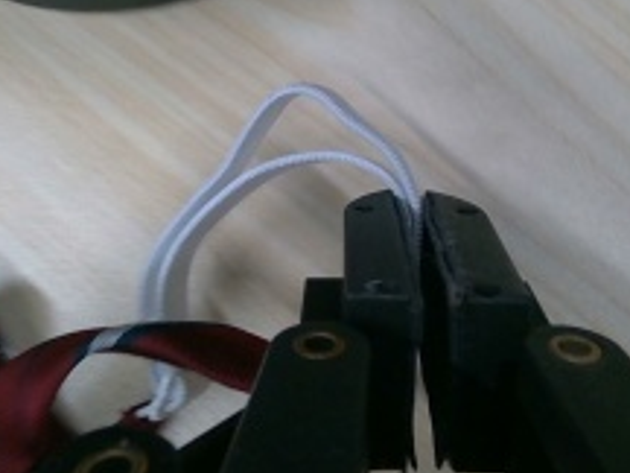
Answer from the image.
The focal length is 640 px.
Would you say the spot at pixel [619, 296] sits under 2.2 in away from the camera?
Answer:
No.
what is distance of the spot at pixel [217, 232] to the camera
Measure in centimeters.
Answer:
Roughly 13.6 cm.
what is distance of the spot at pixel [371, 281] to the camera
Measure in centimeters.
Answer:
Roughly 8.0 cm.
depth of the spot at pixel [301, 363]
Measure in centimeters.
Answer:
Roughly 6.9 cm.
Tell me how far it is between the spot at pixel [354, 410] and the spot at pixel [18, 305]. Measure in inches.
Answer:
Roughly 4.0 in.
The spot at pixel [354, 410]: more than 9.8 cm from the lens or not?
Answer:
No.
